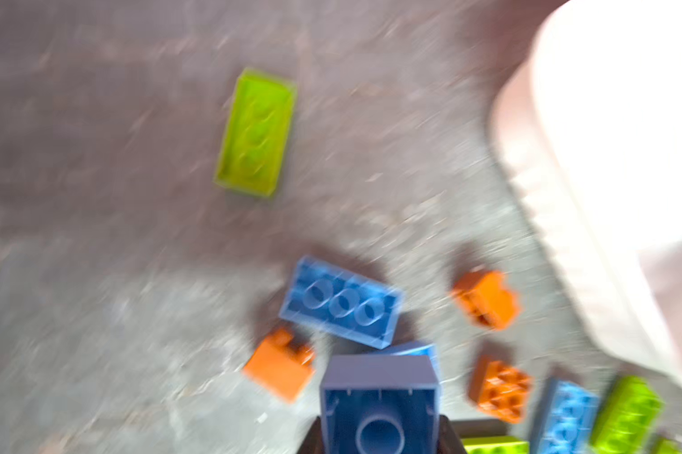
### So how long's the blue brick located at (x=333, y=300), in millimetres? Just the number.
65

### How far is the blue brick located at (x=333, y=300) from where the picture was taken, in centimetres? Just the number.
17.8

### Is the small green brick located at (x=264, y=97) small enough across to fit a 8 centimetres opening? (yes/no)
Yes

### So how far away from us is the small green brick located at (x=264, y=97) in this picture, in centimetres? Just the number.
18.4

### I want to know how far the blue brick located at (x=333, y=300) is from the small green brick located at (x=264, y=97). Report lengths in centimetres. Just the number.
12.3

